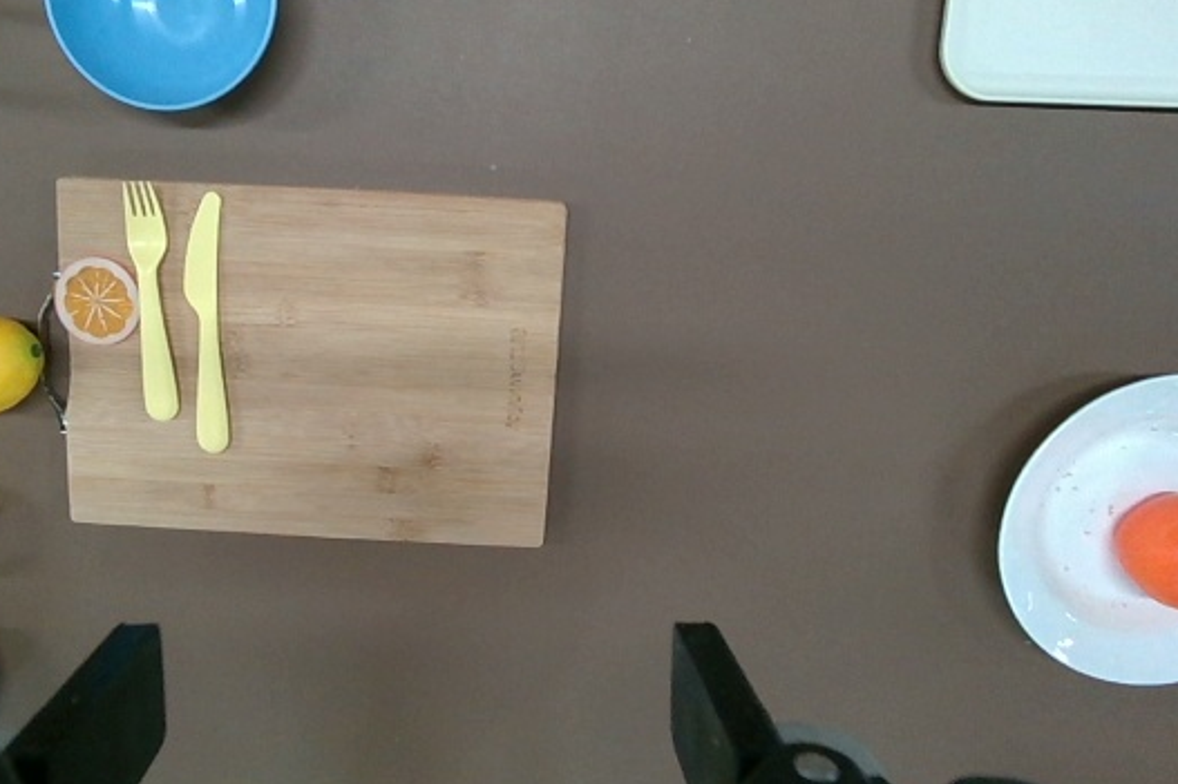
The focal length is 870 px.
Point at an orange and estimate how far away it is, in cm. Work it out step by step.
Location: (97, 295)
Edges: (96, 257), (96, 342)
Apparent size = 342 - 257 = 85 px
Actual size ≈ 5.6 cm
Depth = focal length × actual size / apparent size = 870 × 5.6 / 85 = 57.3 cm
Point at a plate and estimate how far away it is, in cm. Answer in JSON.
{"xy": [1116, 452], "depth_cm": 59.4}
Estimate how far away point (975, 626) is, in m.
0.623
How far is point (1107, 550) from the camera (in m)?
0.609
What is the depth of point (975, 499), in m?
0.605
